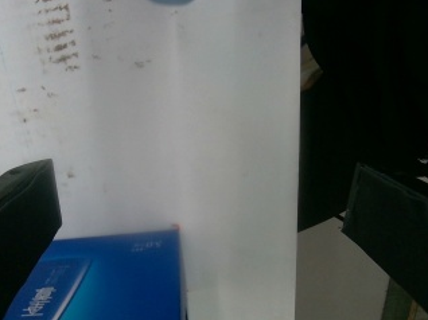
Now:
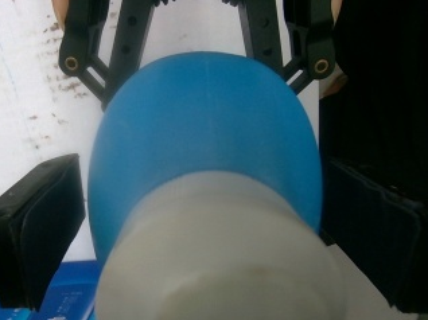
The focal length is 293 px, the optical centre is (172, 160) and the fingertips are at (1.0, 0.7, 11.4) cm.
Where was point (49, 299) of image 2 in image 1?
[36, 273]
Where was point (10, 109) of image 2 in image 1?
out of view
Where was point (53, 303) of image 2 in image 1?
[40, 276]
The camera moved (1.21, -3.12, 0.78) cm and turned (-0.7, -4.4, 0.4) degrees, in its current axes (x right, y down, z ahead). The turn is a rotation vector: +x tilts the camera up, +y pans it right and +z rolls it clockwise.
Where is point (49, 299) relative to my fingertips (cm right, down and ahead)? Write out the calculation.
Same point in image 1: (36, 273)
Lens distortion: small
Corrected for the turn = (36, 273) rotated by (0.7, 4.4, -0.4) degrees = (64, 266)
Shift in y = 266 − 299 = -33 px
Pixels from centre = 266 − 160 = 106 px
Depth = (focal length × move down − pixels from centre × move ahead) / shift = (293 × (-3.12) − 106 × 0.78) / (-33) = (-914.16 − 82.68) / (-33) = -996.84 / (-33) = 30.2 cm
Right of the camera ≈ -12.8 cm
Down from the camera ≈ 14.5 cm
From the fingertips = (right, down, depth) − fingertips = (-12.8, 14.5, 30.2) − (1.0, 0.7, 11.4) = (-13.8, 13.8, 18.8) cm
Would the fingertips close on that exact spot? no
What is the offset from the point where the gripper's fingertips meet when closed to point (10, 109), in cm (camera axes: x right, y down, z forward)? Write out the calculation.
Same point in image 1: out of view, so can't triangulate
Estimated depth ≈ 30.4 cm
Right of the camera ≈ -17.0 cm
Down from the camera ≈ -5.3 cm
From the fingertips = (right, down, depth) − fingertips = (-17.0, -5.3, 30.4) − (1.0, 0.7, 11.4) = (-18.0, -6.0, 19.0) cm
Would the fingertips close on that exact spot? no
